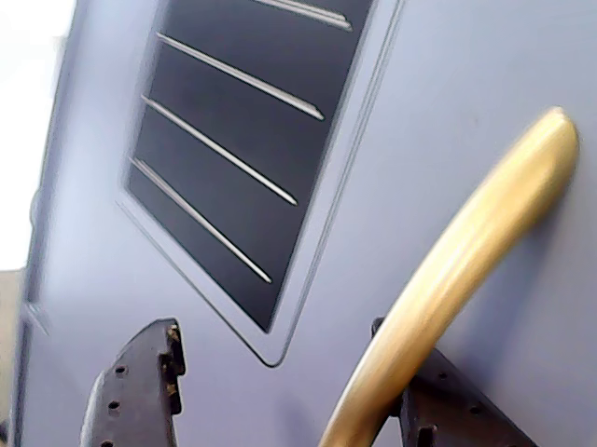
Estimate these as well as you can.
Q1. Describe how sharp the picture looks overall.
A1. The picture is somewhat soft and grainy, with blurring toward the left edge.

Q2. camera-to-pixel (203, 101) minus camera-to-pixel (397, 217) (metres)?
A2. 0.064 meters.

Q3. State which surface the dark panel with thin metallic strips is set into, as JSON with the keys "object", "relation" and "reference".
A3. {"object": "dark panel with thin metallic strips", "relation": "in", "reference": "bluish-grey surface"}

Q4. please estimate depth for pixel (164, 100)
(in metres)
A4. 0.236 meters.

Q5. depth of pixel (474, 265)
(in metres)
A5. 0.112 meters.

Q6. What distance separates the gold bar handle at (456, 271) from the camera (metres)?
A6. 0.112 meters.

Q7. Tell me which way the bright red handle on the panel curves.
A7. The handle on the panel is gold rather than red, and it curves from the bottom up toward the right.

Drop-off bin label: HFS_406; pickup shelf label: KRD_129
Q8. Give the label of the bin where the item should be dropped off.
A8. The item should be dropped off in the bin labelled HFS_406.

